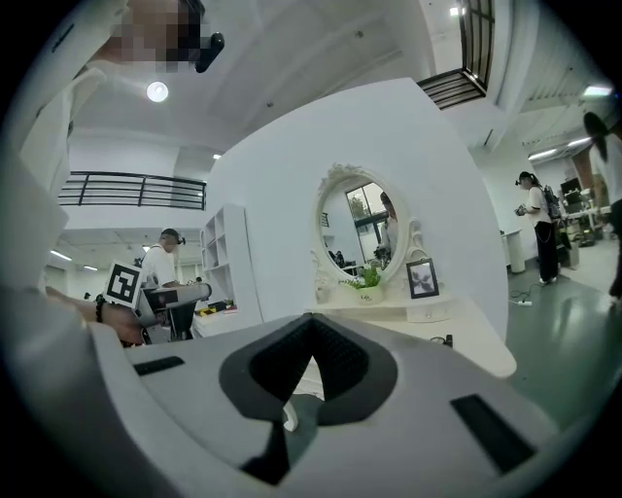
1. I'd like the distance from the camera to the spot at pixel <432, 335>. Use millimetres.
373 millimetres.
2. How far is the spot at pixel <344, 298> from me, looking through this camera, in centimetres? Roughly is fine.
82 centimetres.
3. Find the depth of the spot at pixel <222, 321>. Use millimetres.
1142 millimetres.
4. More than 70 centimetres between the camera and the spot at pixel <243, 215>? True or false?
True.
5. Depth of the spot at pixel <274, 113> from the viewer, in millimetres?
3911 millimetres.
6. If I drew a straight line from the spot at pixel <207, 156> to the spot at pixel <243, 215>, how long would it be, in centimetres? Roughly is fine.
440 centimetres.
